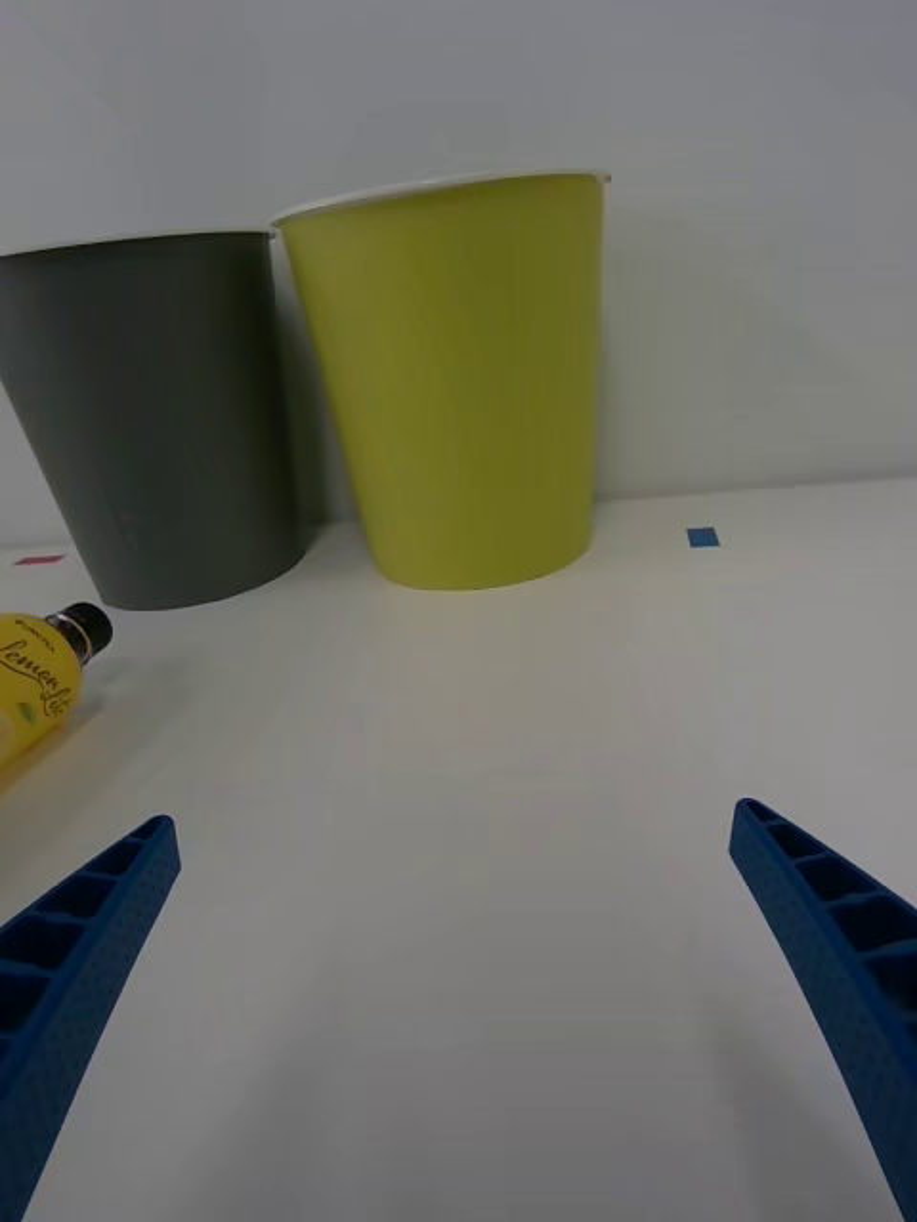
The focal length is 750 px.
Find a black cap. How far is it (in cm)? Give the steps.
Location: (94, 621)
Edge pixels: (77, 604), (106, 644)
Apparent span = √((106 − 77)² + (644 − 604)²) = 49 px
Actual span ≈ 2.7 cm
Distance = focal length × actual span ÷ apparent span = 750 × 2.7 ÷ 49 = 41.3 cm
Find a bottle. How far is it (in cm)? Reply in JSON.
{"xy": [39, 673], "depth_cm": 35.0}
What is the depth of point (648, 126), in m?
0.505
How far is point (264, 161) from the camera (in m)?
0.540
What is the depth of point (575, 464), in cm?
48.3
